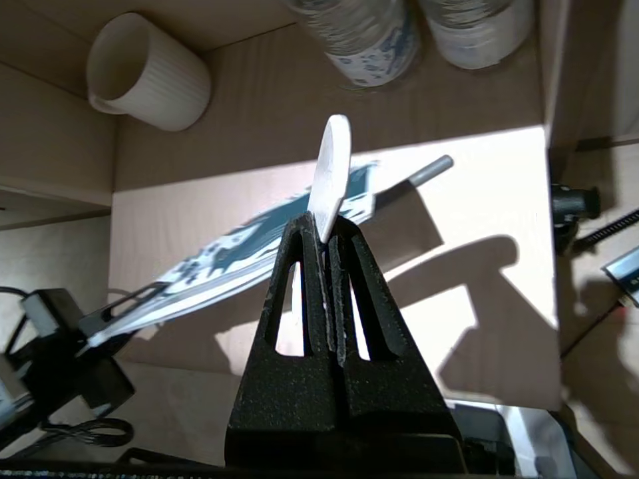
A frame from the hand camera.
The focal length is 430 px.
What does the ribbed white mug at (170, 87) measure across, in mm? about 96 millimeters
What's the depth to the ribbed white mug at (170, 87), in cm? about 45.6 centimeters
